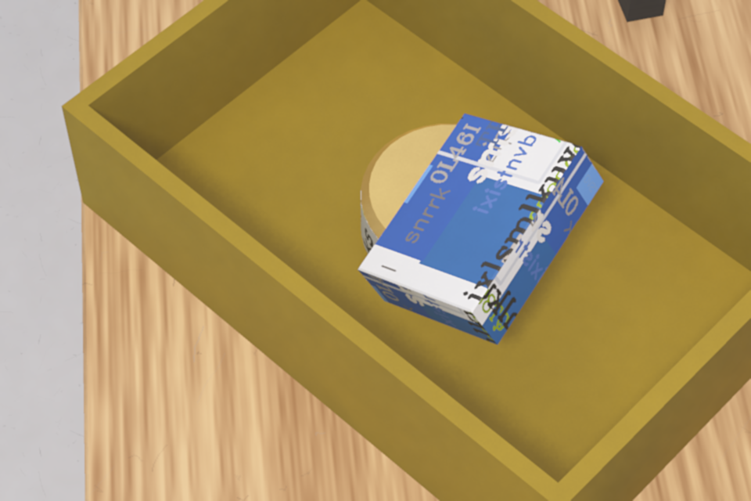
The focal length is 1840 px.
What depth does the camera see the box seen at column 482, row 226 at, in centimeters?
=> 79.6 cm
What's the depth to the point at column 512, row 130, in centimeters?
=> 82.0 cm
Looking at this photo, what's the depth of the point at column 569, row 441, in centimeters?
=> 82.6 cm
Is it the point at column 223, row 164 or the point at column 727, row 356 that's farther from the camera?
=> The point at column 223, row 164
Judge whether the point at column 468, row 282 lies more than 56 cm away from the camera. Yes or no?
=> Yes
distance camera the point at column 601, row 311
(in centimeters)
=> 86.6 cm
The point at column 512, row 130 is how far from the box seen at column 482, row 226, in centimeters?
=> 5.2 cm
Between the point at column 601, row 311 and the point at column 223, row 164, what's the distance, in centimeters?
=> 20.2 cm
